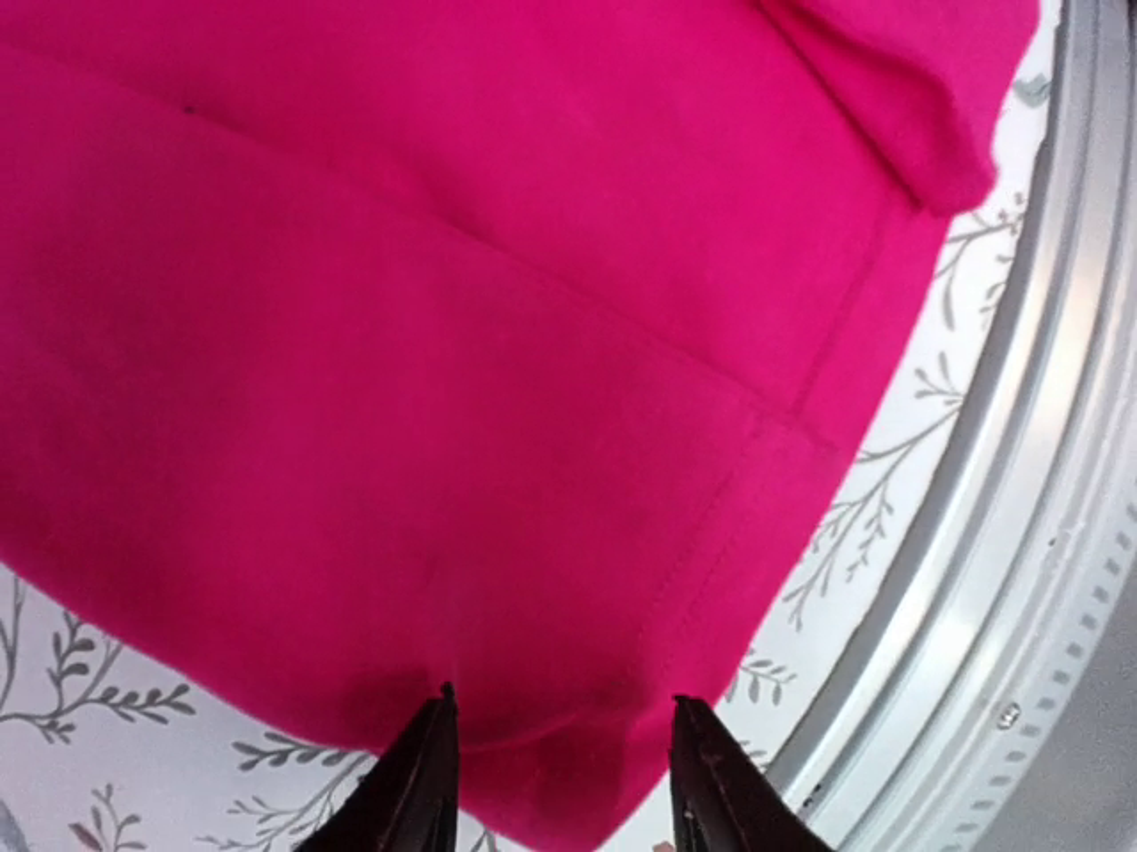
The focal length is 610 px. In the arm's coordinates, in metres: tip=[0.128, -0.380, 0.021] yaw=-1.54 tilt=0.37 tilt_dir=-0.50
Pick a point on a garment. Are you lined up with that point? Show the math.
Garment: pixel (452, 341)
Going straight down, the gripper lands at: (559, 707)
Offset right in the image ≈ -0.015 m
Offset up in the image ≈ 0.063 m
Image right, in the arm's axes = (cos(yaw), sin(yaw)) = (cos(-1.54), sin(-1.54)) = (0.031, -1.000)
Image up, in the arm's axes = (-sin(yaw), cos(yaw)) = (1.000, 0.031)
Move = offset right × image right + offset up × image up = -0.015 × (0.031, -1.000) + 0.063 × (1.000, 0.031) = (0.063, 0.017) m
Target = tip + move = (0.128, -0.380) + (0.063, 0.017) = (0.191, -0.363) m
Distance to move = √(0.063² + 0.017²) = 0.065 m
Lined up (within 0.02 m)? 0.065 ≥ 0.02, so no
